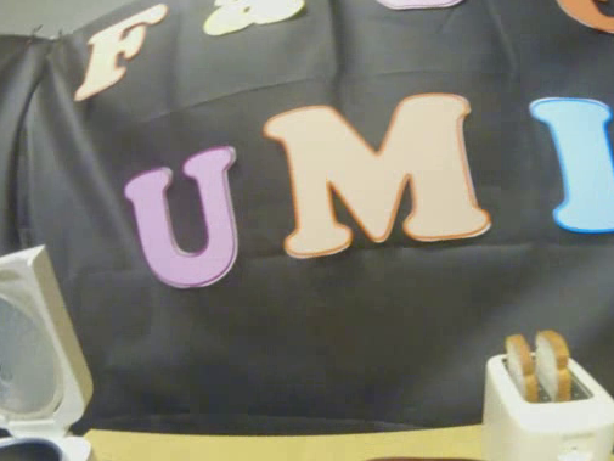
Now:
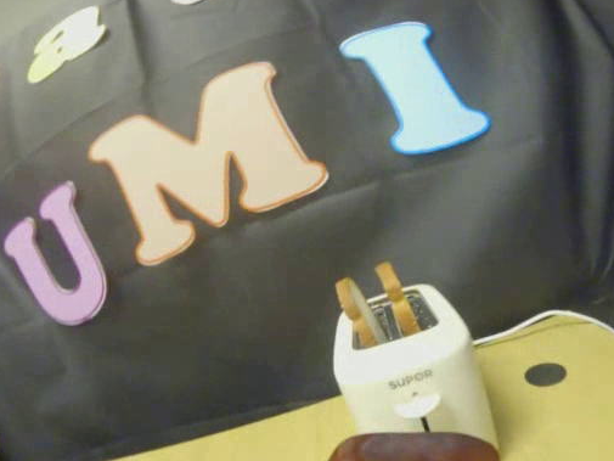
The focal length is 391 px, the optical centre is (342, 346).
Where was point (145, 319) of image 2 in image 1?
[260, 304]
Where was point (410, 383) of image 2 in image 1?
[574, 439]
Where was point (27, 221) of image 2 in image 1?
[163, 172]
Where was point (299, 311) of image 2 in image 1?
[421, 341]
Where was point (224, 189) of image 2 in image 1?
[393, 208]
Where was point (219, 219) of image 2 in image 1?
[379, 235]
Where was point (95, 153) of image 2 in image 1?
[271, 129]
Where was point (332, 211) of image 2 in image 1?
[483, 259]
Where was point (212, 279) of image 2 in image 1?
[348, 287]
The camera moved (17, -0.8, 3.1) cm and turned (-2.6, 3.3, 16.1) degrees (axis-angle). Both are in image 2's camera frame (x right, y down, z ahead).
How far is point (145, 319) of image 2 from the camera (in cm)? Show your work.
In image 1: (260, 304)
Lens distortion: too large to triangulate
Depth by eye ~ 66.6 cm
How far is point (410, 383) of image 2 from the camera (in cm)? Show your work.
In image 1: (574, 439)
Lens distortion: too large to triangulate
Depth by eye ~ 31.3 cm
